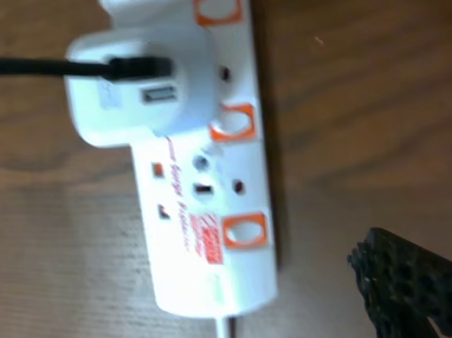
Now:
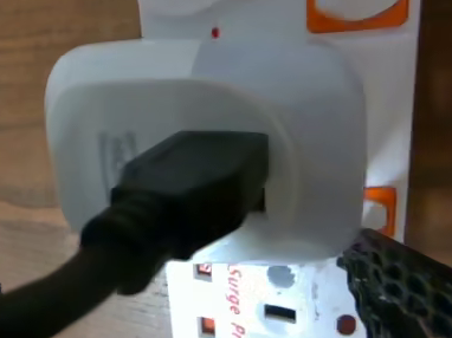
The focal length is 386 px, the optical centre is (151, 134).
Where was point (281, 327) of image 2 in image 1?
[206, 199]
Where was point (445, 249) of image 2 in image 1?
[293, 147]
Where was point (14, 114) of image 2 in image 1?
[29, 103]
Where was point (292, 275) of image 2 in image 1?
[207, 162]
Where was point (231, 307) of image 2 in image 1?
[176, 192]
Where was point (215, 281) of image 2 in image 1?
[166, 177]
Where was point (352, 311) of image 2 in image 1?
[239, 176]
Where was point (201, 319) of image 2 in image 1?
[159, 206]
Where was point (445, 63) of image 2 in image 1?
[273, 43]
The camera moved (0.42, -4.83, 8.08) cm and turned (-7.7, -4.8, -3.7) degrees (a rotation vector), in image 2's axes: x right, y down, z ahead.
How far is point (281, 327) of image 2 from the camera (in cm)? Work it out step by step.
Match in image 1: (206, 199)
Lens distortion: small
Corrected for the turn = (206, 199) rotated by (7.7, 4.8, 3.7) degrees = (236, 152)
Parallax in y = 152 - 327 = -175 px
Pixels from centre = 152 - 134 = 18 px
Depth = (focal length * move down - pixels from centre * move ahead) / parallax = (386 * (-4.83) - 18 * 8.08) / (-175) = (-1864.38 - 145.44) / (-175) = -2009.82 / (-175) = 11.5 cm
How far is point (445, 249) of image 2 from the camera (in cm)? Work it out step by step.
Match in image 1: (293, 147)
Lens distortion: small
Corrected for the turn = (293, 147) rotated by (7.7, 4.8, 3.7) degrees = (332, 105)
Parallax in y = 105 - 249 = -144 px
Pixels from centre = 105 - 134 = -29 px
Depth = (focal length * move down - pixels from centre * move ahead) / parallax = (386 * (-4.83) - (-29) * 8.08) / (-144) = (-1864.38 - (-234.32)) / (-144) = -1630.06 / (-144) = 11.3 cm
